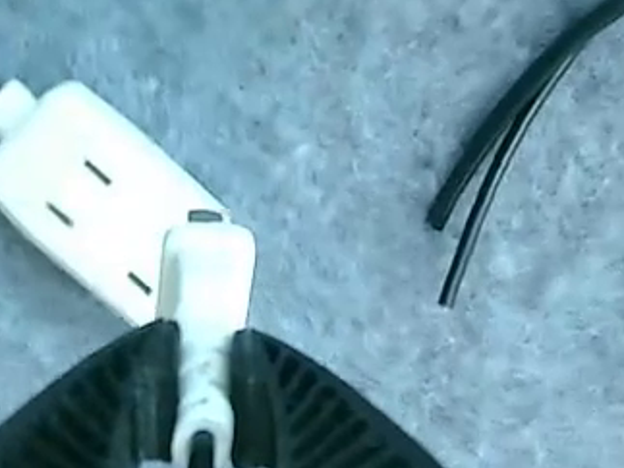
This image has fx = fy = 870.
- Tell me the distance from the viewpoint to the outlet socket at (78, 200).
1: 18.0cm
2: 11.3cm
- 1
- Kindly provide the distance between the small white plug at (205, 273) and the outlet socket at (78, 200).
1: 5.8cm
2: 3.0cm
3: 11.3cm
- 1
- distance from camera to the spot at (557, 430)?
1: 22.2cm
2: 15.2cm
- 1
